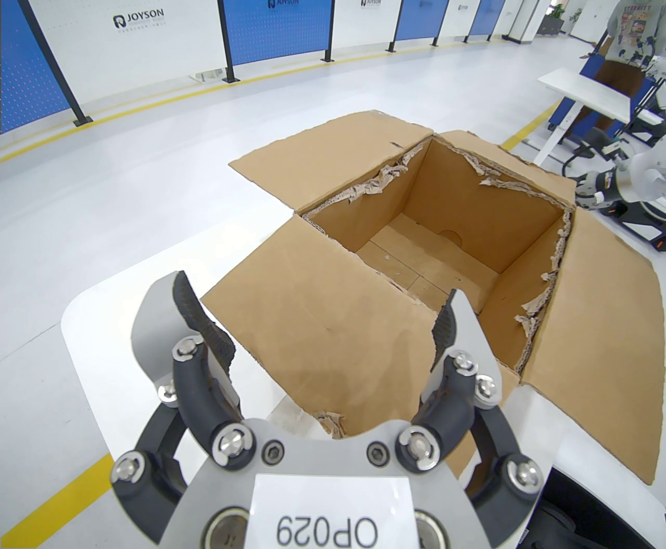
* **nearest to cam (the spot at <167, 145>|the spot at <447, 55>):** spot at <167, 145>
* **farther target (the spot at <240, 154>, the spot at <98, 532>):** spot at <240, 154>
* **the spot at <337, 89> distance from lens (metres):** 2.55
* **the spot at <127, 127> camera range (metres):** 1.87
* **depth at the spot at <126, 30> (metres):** 1.74
